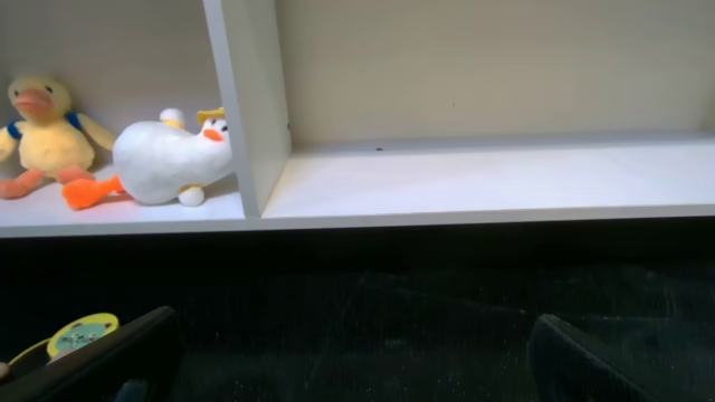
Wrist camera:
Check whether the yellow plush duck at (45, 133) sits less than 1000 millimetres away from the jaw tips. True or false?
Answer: True.
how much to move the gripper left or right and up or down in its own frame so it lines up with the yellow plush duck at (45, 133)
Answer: 0.331 metres left, then 0.041 metres down.
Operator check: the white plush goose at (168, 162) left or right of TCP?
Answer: Left.
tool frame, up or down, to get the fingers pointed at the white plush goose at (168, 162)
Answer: Down.
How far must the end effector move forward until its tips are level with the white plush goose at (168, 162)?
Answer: 0.220 metres.
